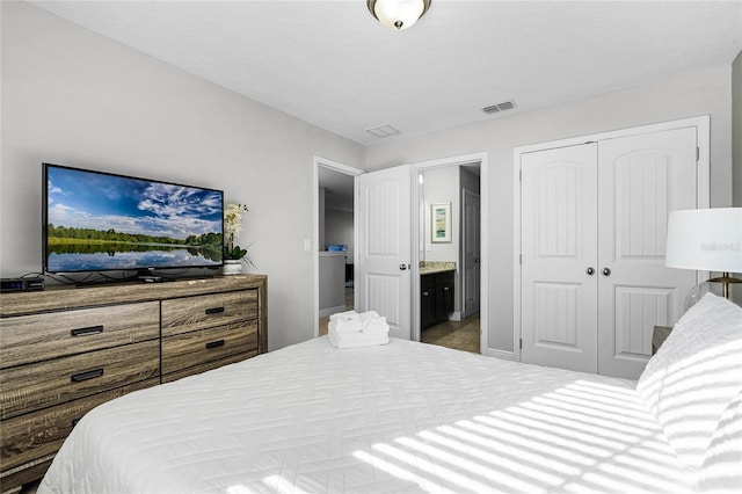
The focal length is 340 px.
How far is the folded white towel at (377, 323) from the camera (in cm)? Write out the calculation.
Edges: (362, 329), (389, 329)
Real span ≈ 16.2 cm
Apparent span = 389 − 362 = 27 px
Depth = focal length × real span ÷ apparent span = 340 × 16.2 ÷ 27 = 204.0 cm
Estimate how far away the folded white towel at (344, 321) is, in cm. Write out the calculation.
Edges: (328, 322), (361, 321)
Real span ≈ 19.5 cm
Apparent span = √((361 − 328)² + (322 − 321)²) = 33 px
Depth = focal length × real span ÷ apparent span = 340 × 19.5 ÷ 33 = 200.9 cm
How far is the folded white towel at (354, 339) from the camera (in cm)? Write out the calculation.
Edges: (328, 340), (389, 341)
Real span ≈ 35.2 cm
Apparent span = √((389 − 328)² + (341 − 340)²) = 61 px
Depth = focal length × real span ÷ apparent span = 340 × 35.2 ÷ 61 = 196.2 cm
